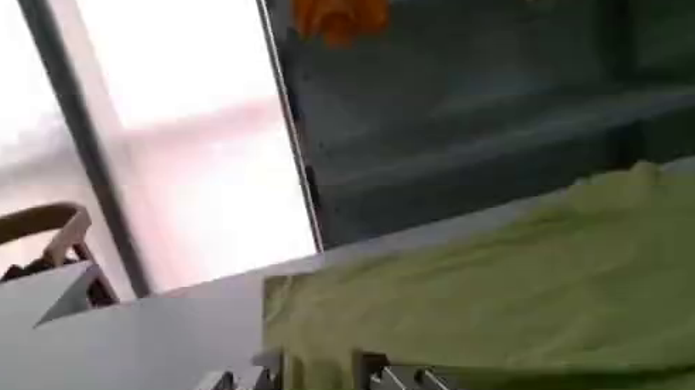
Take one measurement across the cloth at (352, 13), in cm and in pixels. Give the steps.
True size ≈ 18.3 cm
Opposite edges: (294, 13), (387, 13)
Size in pixels = 387 − 294 = 93 px
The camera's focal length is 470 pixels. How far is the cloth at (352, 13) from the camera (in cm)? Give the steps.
Depth = focal length × true size ÷ size in pixels = 470 × 18.3 ÷ 93 = 92.5 cm
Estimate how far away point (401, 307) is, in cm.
36.9
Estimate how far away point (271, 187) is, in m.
1.642
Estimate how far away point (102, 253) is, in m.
1.753
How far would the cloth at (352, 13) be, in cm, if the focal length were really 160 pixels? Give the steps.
Depth = focal length × true size ÷ size in pixels = 160 × 18.3 ÷ 93 = 31.5 cm
